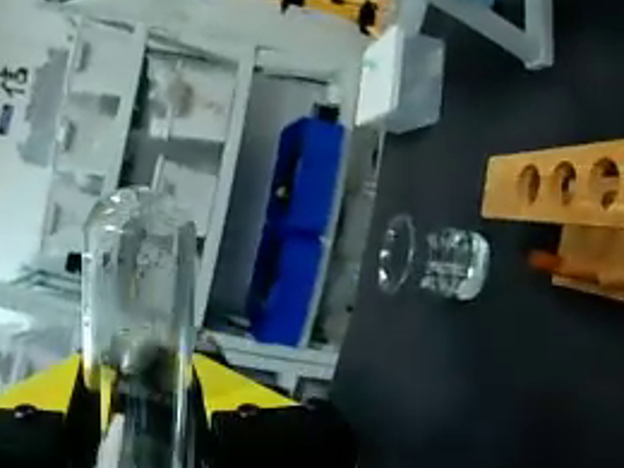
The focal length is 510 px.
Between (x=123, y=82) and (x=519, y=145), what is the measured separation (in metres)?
1.682

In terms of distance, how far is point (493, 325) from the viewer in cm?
39.5

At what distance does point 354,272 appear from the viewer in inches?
89.10

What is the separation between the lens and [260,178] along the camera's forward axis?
7.875 feet

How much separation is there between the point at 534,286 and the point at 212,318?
211.9cm

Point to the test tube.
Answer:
(135, 303)

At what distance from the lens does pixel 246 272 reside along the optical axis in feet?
7.951

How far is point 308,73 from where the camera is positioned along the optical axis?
2272mm

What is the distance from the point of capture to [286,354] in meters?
1.934

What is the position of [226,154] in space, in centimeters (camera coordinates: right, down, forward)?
(-31.0, -29.1, 182.6)

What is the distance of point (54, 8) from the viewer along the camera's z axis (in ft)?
5.422

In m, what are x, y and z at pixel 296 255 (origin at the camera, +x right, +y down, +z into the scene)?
(-0.056, 0.077, 1.853)

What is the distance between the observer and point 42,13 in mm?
2079

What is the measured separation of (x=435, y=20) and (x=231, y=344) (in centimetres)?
152.9

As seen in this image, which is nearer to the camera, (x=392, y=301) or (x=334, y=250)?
(x=392, y=301)

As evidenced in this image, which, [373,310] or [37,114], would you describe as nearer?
[373,310]

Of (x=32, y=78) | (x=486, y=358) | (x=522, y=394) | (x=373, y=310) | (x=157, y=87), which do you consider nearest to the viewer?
(x=522, y=394)

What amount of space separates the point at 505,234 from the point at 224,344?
1594mm
